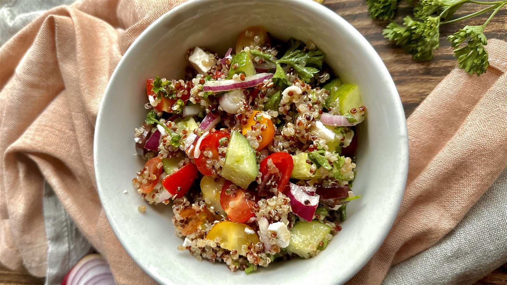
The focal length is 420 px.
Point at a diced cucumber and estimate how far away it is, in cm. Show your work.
Location: (240, 161)
Edge pixels: (237, 132), (243, 188)
Apparent size = sqrt((243 - 237)**2 + (188 - 132)**2) = 56 px
Physical size ~ 2.8 cm
Distance = focal length * physical size / apparent size = 420 * 2.8 / 56 = 21.0 cm
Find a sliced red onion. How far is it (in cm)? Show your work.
Location: (235, 83)
Edge pixels: (202, 89), (272, 76)
Apparent size = sqrt((272 - 202)**2 + (89 - 76)**2) = 71 px
Physical size ~ 3.7 cm
Distance = focal length * physical size / apparent size = 420 * 3.7 / 71 = 21.9 cm
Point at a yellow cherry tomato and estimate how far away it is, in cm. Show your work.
Location: (233, 236)
Edge pixels: (209, 231), (258, 240)
Apparent size = sqrt((258 - 209)**2 + (240 - 231)**2) = 50 px
Physical size ~ 2.5 cm
Distance = focal length * physical size / apparent size = 420 * 2.5 / 50 = 21.0 cm
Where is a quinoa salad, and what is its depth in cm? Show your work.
Location: (252, 152)
Edge pixels: (223, 262), (278, 40)
Apparent size = sqrt((278 - 223)**2 + (262 - 40)**2) = 229 px
Physical size ~ 11.9 cm
Distance = focal length * physical size / apparent size = 420 * 11.9 / 229 = 21.8 cm
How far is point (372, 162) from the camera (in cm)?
21.5
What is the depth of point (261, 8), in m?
0.219
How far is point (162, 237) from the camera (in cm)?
23.2
